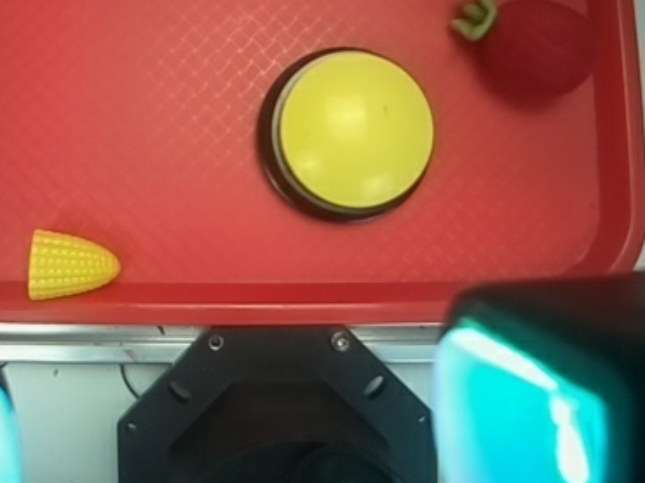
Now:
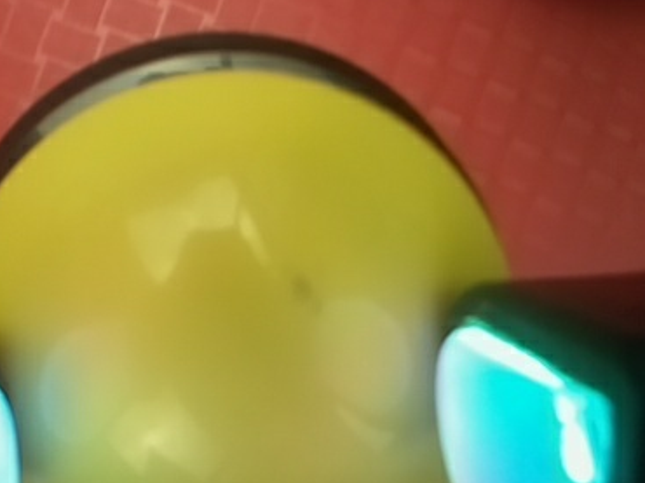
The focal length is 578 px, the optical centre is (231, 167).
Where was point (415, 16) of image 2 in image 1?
[439, 80]
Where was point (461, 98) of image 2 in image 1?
[444, 111]
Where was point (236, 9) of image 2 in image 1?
[384, 54]
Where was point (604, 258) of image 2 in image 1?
[474, 186]
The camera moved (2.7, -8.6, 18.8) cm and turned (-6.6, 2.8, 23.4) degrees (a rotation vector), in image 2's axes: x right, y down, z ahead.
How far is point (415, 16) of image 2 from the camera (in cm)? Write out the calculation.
Same point in image 1: (439, 80)
Lens distortion: small
Corrected for the turn = (439, 80) rotated by (6.6, -2.8, -23.4) degrees = (349, -58)
Disparity in y = -58 - 16 = -74 px
Pixels from centre = -58 - 167 = -225 px
Depth = (focal length * move down - pixels from centre * move ahead) / disparity = (578 * (-8.6) - (-225) * 18.8) / (-74) = (-4970.8 - (-4230)) / (-74) = -740.8 / (-74) = 10.0 cm
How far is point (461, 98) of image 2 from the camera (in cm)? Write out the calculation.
Same point in image 1: (444, 111)
Lens distortion: small
Corrected for the turn = (444, 111) rotated by (6.6, -2.8, -23.4) degrees = (365, -30)
Disparity in y = -30 - 98 = -128 px
Pixels from centre = -30 - 167 = -197 px
Depth = (focal length * move down - pixels from centre * move ahead) / disparity = (578 * (-8.6) - (-197) * 18.8) / (-128) = (-4970.8 - (-3703.6)) / (-128) = -1267.2 / (-128) = 9.9 cm
